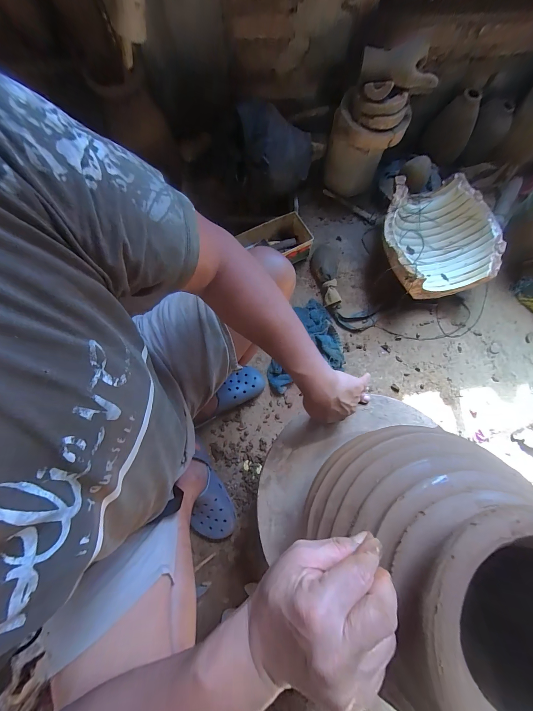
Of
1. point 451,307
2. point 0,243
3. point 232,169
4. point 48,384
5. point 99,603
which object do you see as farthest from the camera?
point 451,307

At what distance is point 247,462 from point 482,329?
823mm

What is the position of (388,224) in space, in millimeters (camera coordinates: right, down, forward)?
(338, -364, 747)

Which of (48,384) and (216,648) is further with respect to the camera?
(216,648)

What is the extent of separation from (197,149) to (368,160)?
496 millimetres

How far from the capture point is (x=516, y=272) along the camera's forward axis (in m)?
0.861

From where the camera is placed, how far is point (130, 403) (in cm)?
24.8

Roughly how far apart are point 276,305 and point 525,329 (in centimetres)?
93.5

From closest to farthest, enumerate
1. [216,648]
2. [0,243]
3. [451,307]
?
[0,243], [216,648], [451,307]

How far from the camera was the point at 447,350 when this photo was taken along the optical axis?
826mm

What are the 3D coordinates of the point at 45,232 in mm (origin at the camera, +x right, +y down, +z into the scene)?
(-136, -76, 166)

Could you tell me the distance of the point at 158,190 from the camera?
0.793 ft

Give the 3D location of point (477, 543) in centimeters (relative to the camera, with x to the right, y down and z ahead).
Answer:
(15.0, 13.3, 19.1)

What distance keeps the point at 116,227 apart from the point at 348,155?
0.856m

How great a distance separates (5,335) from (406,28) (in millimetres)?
1153

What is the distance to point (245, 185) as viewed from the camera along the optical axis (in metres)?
0.770

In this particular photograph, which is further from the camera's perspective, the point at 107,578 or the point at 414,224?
the point at 414,224

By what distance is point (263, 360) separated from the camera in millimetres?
826

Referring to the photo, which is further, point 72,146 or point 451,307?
point 451,307

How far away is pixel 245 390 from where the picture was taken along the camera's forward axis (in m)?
0.743

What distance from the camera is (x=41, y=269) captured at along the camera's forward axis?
0.549 feet

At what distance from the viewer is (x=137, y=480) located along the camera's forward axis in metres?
0.298

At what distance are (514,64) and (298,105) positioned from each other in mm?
652
